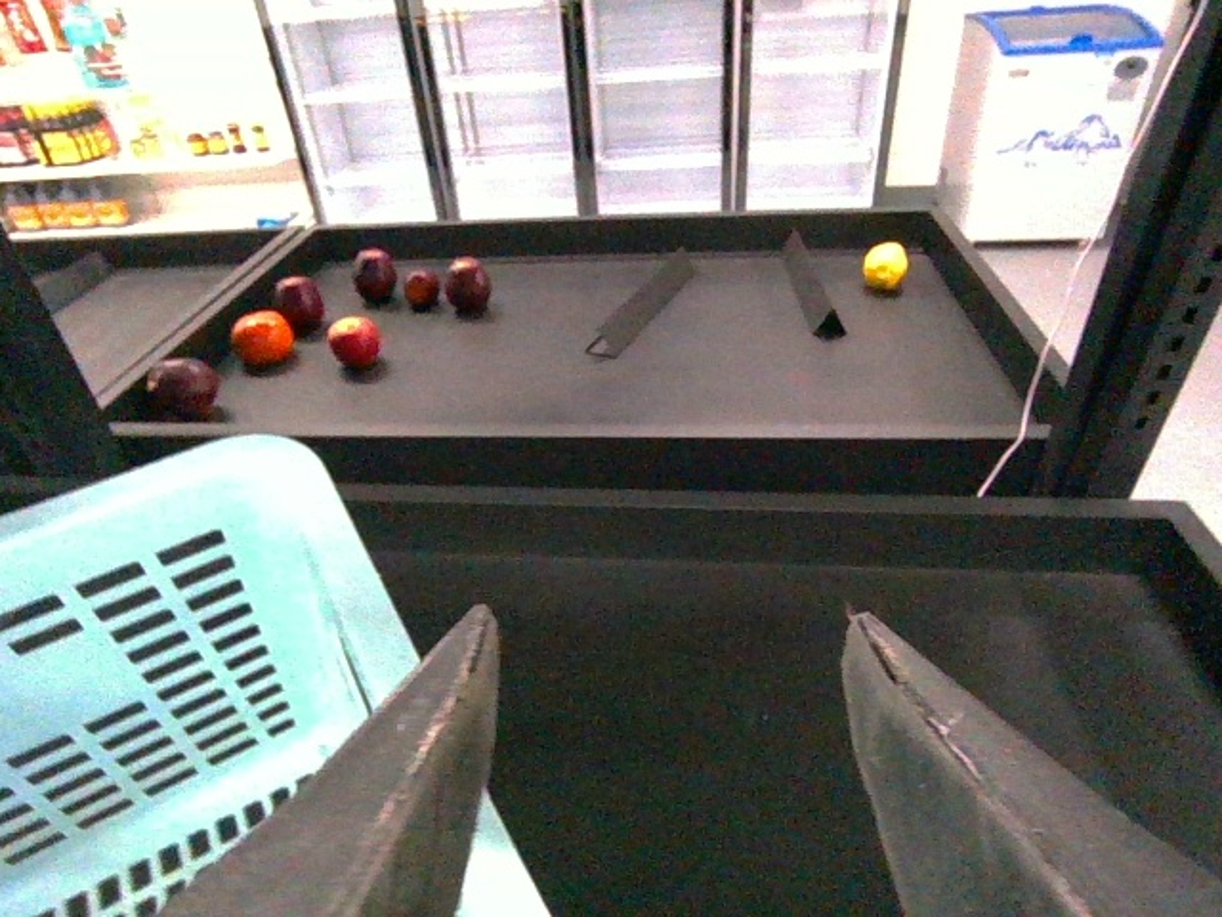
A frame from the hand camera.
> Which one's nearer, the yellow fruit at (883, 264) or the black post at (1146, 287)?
the black post
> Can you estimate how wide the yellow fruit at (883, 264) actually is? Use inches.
2.8 inches
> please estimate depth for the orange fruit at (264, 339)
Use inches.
43.8 inches
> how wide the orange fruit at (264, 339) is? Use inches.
3.5 inches
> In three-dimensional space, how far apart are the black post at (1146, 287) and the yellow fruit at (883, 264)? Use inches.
23.9 inches
